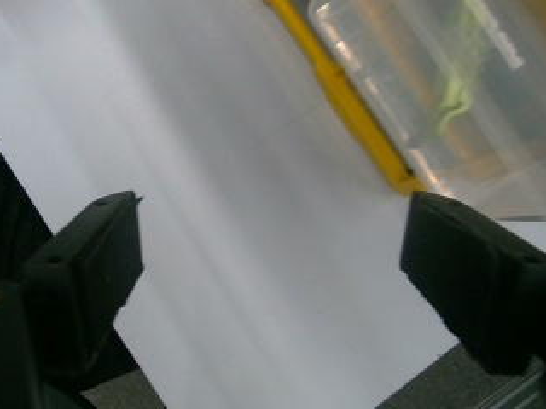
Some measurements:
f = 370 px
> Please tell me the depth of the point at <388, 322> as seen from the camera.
38.4cm
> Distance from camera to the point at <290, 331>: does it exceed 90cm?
no
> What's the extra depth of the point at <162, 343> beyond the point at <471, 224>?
26.1cm
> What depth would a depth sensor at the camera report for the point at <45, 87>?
34.4cm
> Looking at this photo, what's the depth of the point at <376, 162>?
39.2cm
